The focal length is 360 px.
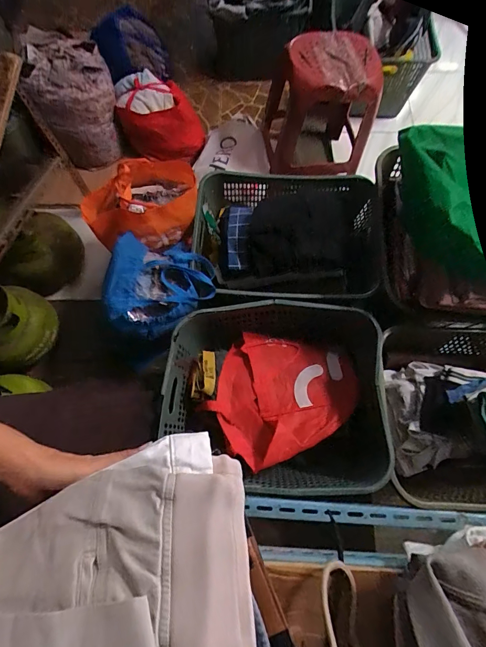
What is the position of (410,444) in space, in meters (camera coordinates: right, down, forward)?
(0.408, 0.296, 0.882)

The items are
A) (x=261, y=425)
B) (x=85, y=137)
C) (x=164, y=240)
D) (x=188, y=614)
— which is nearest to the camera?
(x=188, y=614)

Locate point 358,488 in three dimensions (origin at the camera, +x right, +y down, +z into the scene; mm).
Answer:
(259, 371, 814)

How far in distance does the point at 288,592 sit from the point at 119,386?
1.10m

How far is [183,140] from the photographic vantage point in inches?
62.16

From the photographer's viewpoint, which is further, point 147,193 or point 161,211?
point 147,193

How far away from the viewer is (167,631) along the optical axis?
0.25 meters

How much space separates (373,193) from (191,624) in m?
1.22

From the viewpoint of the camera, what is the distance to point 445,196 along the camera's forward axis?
2.446 feet

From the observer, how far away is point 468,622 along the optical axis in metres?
0.32

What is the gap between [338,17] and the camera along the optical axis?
172.4 centimetres

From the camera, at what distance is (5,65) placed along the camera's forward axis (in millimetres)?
880

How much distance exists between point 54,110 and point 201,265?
103.7 cm

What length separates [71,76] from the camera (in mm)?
1449

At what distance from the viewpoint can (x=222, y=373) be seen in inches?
38.88

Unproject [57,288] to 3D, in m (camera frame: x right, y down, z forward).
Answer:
(-0.702, -0.132, 1.368)

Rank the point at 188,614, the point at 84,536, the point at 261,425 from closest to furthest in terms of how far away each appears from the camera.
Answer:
the point at 188,614, the point at 84,536, the point at 261,425

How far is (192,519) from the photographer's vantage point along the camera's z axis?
28.4 centimetres

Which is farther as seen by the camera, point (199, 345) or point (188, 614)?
point (199, 345)

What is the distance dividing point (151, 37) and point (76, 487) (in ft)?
6.08

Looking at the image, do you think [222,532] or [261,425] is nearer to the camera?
[222,532]

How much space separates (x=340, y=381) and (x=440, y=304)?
1.054ft

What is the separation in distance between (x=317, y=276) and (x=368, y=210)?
1.068ft
